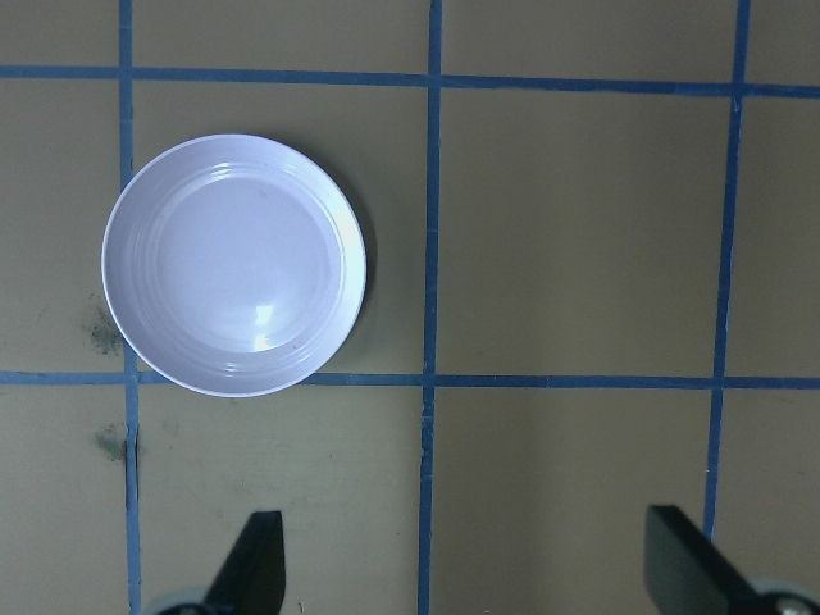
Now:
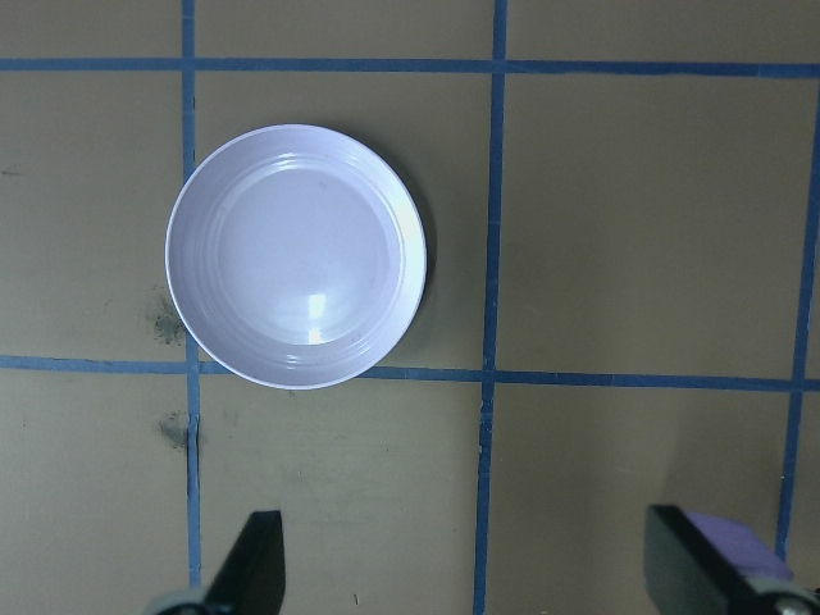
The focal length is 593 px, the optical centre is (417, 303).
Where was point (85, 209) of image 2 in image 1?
[17, 218]
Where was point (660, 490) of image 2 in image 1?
[595, 486]
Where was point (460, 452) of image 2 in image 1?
[402, 456]
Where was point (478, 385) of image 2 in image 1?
[419, 389]
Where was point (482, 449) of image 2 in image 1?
[424, 452]
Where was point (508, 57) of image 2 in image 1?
[443, 72]
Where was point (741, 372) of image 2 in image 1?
[666, 371]
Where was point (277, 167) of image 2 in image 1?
[216, 176]
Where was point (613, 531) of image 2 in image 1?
[551, 528]
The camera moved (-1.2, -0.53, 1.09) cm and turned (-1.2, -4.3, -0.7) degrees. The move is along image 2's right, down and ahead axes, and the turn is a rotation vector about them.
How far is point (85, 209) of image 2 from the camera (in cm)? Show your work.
Same point in image 1: (17, 218)
Lens distortion: small
With the camera's turn undone = (17, 218) rotated by (1.2, 4.3, 0.7) degrees = (79, 205)
Disparity in x = 79 - 85 = -6 px, too small to triangulate
Depth ≈ 47.9 cm
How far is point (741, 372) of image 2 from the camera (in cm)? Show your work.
Same point in image 1: (666, 371)
Lens distortion: small
With the camera's turn undone = (666, 371) rotated by (1.2, 4.3, 0.7) degrees = (719, 364)
Disparity in x = 719 - 741 = -22 px
Pixels from centre = 719 - 417 = 302 px
Depth = (focal length · move right - pixels from centre · move ahead) / disparity = (593 · (-1.2) - 302 · 1.09) / (-22) = (-711.6 - 329.18) / (-22) = -1040.78 / (-22) = 47.3 cm
